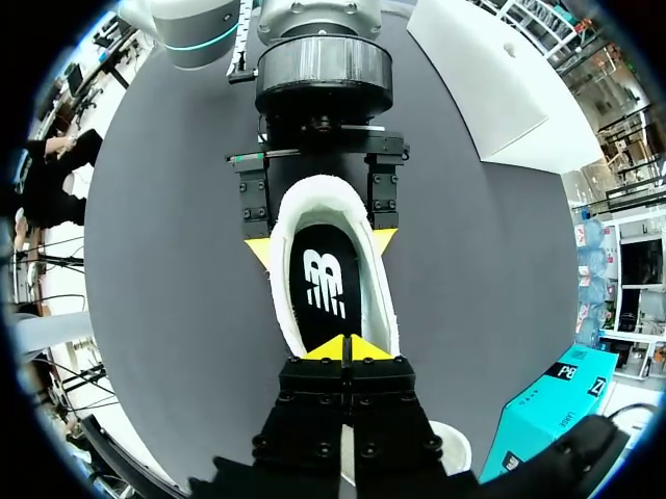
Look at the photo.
what depth is the surface at [486, 401] at
Use a full sentence.
Answer: The surface at [486, 401] appears at a camera distance of 23.5 centimetres.
Need depth of the surface at [194, 285] from the camera. Use a full sentence.
Answer: The surface at [194, 285] appears at a camera distance of 19.6 centimetres.
How far back from the lens is the surface at [235, 113]? Use a full sentence.
Answer: The image puts the surface at [235, 113] at a depth of 21.3 centimetres.
What's the depth of the surface at [468, 315] in this frame? Use a full sentence.
Answer: Looking through the camera, the surface at [468, 315] is about 23.5 centimetres away.
Going by depth from the camera, is the surface at [277, 142] the nearer one relative to the surface at [198, 184]? True or false?
Answer: true
Measure how far the surface at [277, 142] and the surface at [198, 184] are from each other. Use a full sentence.
Answer: Measured in 3D, the distance from the surface at [277, 142] to the surface at [198, 184] is 14.2 centimetres.
how far away is the surface at [449, 220] from the camera in this shot
Use a full sentence.
Answer: In this image, the depth of the surface at [449, 220] is roughly 23.8 centimetres.
